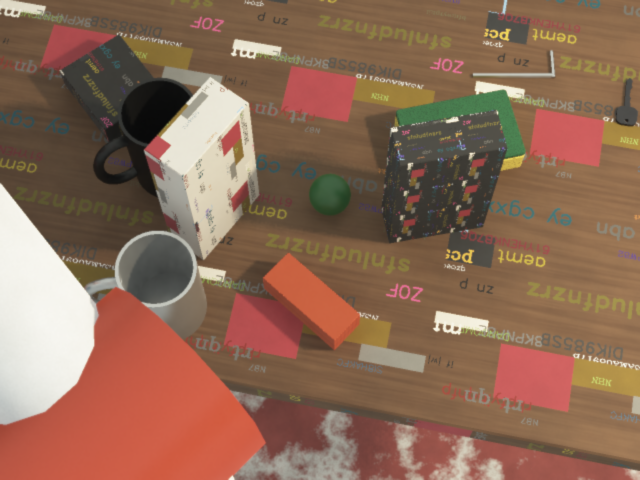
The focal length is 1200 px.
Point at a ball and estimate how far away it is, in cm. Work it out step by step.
Position in the image: (329, 194)
Edges: (309, 195), (350, 195)
Apparent size = 350 − 309 = 41 px
Physical size ≈ 3.9 cm
Distance = focal length × physical size / apparent size = 1200 × 3.9 / 41 = 114.1 cm
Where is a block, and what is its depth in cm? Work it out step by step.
Position in the image: (311, 301)
Edges: (273, 267), (349, 334)
Apparent size = √((349 − 273)² + (334 − 267)²) = 101 px
Physical size ≈ 9.3 cm
Distance = focal length × physical size / apparent size = 1200 × 9.3 / 101 = 110.5 cm
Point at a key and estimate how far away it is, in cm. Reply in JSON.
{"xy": [627, 109], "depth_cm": 119.4}
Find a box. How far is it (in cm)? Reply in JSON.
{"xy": [205, 167], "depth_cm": 99.8}
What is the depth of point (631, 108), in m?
1.194
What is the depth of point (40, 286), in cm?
55.4
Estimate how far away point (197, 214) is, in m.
1.048
